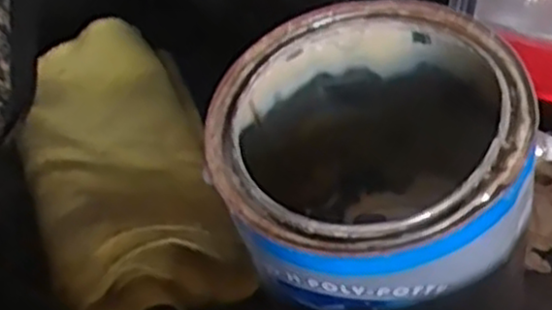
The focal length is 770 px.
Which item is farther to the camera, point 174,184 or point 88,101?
point 88,101

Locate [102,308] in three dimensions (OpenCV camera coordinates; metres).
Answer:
(-0.098, 0.087, 0.448)

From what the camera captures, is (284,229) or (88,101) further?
(88,101)

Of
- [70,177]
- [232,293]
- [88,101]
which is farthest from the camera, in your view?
[88,101]

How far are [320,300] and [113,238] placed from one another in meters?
0.14

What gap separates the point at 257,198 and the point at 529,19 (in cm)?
30.6

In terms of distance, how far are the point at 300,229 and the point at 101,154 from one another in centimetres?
29.6

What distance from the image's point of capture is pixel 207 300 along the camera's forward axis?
473 millimetres

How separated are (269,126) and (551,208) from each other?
206 mm

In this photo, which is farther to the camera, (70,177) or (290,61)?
(70,177)

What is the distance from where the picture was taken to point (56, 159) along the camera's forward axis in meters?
0.57

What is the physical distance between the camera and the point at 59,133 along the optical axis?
59.7 centimetres

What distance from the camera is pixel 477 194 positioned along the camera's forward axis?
0.32m

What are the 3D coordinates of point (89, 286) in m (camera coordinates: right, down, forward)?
(-0.104, 0.074, 0.448)

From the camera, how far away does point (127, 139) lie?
612mm

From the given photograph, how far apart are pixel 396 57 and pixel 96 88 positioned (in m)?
0.29

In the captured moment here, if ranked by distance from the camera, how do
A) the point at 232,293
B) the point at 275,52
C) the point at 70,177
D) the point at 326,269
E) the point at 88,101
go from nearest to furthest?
the point at 326,269 → the point at 275,52 → the point at 232,293 → the point at 70,177 → the point at 88,101

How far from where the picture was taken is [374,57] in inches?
17.24

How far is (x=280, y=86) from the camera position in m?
0.44

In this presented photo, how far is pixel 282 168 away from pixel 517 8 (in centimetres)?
21.8

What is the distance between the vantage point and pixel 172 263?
18.03 inches

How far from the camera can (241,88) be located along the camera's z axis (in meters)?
0.40

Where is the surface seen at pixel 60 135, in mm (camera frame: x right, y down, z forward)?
(-159, -14, 594)
